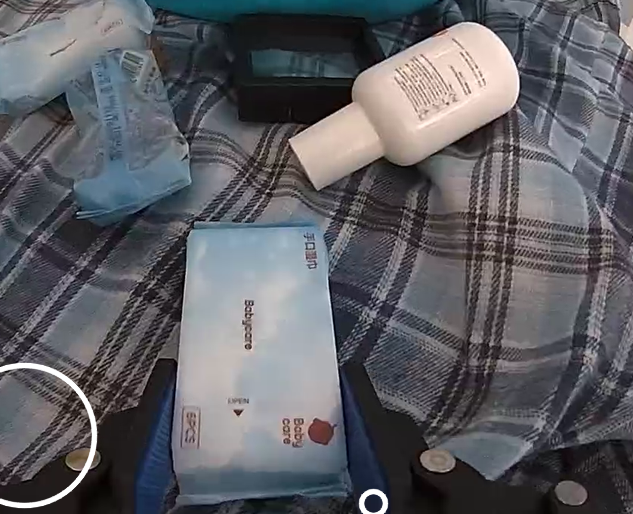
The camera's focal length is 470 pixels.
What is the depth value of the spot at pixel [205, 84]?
19.4 cm
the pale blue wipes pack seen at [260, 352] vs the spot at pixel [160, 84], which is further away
the spot at pixel [160, 84]
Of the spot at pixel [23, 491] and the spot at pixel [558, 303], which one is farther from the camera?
the spot at pixel [558, 303]
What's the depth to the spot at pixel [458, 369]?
14.2 cm
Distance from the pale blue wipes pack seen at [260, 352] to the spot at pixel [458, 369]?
6.8 cm
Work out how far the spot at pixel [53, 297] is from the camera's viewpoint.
14.1 cm
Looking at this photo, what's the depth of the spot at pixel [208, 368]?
10.6 cm
